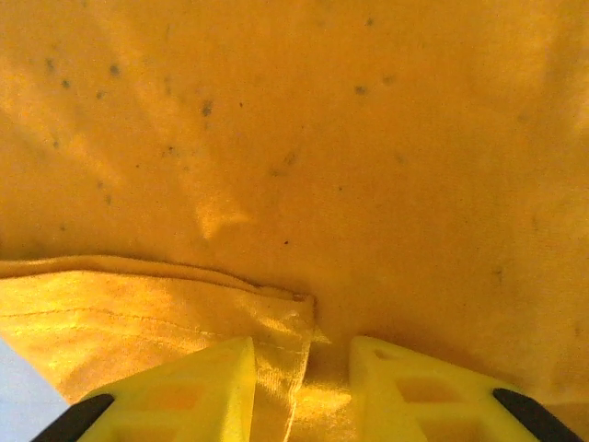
**How far away does the shirt at pixel <276, 319> sit from the point where this was shot?**
0.094 m

**Depth to pixel <111, 23>, please.**
0.093 m

**Pixel <57, 196> — depth?**
0.106 m

**So how far away from us is pixel <112, 223> in this picture?**
0.102 m

**Straight-line distance, the shirt at pixel <276, 319> to pixel <502, 227>?**
0.057 m

